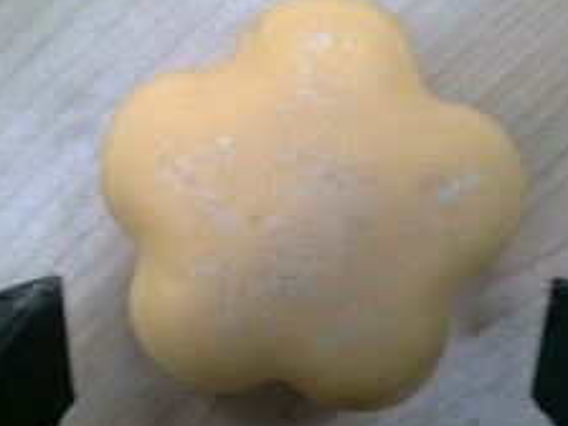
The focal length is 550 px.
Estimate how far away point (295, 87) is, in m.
0.067
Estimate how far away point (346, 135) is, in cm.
6.8
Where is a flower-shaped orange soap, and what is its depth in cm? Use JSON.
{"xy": [315, 191], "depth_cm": 6.8}
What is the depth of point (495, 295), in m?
0.111
